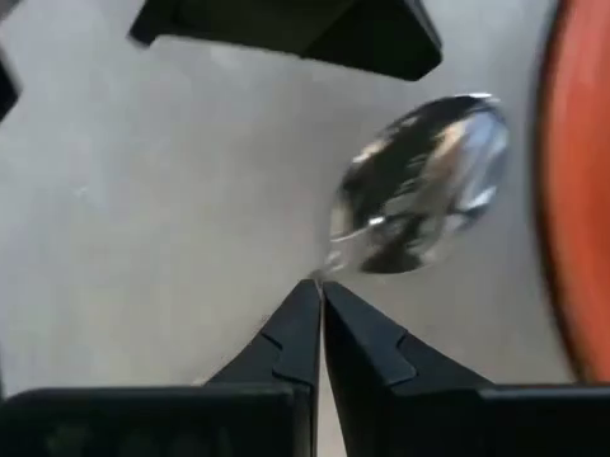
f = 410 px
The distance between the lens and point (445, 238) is 12.6 centimeters.
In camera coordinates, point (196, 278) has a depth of 15.7 centimeters.
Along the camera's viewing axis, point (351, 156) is 14.5 centimeters out.
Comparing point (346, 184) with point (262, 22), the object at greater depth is point (346, 184).
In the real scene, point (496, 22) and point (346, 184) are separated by 7.2 centimeters, point to point.
